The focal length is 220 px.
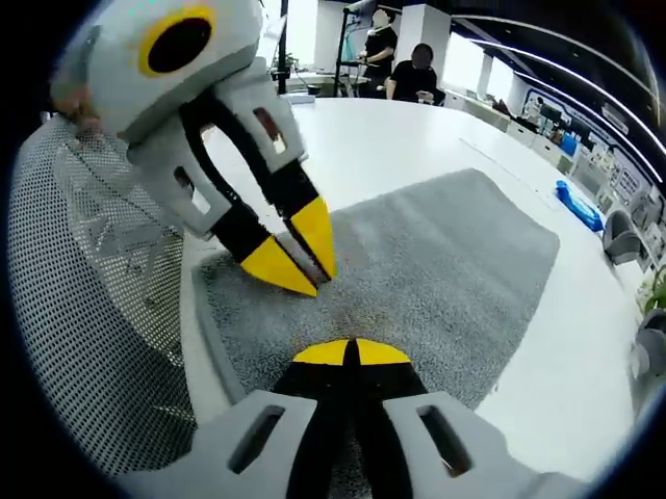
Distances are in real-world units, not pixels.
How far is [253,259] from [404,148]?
0.335 metres

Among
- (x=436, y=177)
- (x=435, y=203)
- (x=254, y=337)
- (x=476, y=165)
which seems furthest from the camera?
(x=476, y=165)

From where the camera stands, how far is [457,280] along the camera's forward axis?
15.7 centimetres

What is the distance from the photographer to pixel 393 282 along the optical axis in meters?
0.154

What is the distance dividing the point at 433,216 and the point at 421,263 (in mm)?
66

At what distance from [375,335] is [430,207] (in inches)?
5.91

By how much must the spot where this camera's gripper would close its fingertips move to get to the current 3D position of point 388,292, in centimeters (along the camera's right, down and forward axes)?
(1.9, -2.0, 2.0)

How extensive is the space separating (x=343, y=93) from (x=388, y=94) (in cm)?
47.0

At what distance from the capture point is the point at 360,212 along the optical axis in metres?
0.204

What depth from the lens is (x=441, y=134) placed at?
46.2 centimetres

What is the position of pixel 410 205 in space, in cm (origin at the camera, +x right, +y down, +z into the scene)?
(6.7, -3.8, 21.8)

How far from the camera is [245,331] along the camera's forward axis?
0.122 meters

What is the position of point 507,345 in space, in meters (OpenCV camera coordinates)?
(0.122, 0.079, 0.119)

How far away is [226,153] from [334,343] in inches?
13.36

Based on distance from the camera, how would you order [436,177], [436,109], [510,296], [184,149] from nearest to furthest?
[184,149], [510,296], [436,177], [436,109]

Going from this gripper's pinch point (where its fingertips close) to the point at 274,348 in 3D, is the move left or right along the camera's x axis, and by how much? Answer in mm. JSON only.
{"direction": "left", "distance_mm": 54}

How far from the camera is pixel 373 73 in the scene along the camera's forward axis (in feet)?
5.962

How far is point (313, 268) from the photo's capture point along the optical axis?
0.153 meters

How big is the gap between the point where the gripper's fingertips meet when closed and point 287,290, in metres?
0.058

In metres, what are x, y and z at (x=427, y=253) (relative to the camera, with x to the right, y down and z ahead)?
(0.068, 0.009, 0.175)

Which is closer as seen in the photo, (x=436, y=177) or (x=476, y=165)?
(x=436, y=177)

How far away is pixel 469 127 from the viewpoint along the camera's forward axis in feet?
2.060

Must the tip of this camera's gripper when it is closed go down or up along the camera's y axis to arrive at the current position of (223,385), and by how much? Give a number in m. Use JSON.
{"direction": "down", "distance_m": 0.031}

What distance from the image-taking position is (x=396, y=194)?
22.8 centimetres

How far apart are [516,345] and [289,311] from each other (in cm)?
17.4

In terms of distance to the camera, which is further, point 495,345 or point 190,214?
point 495,345
